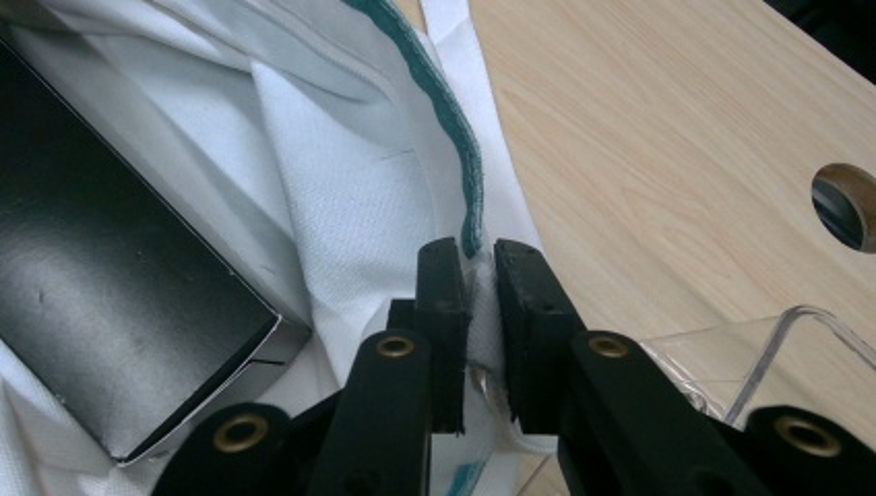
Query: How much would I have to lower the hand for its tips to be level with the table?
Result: roughly 70 millimeters
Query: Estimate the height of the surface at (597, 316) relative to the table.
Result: roughly 0 millimeters
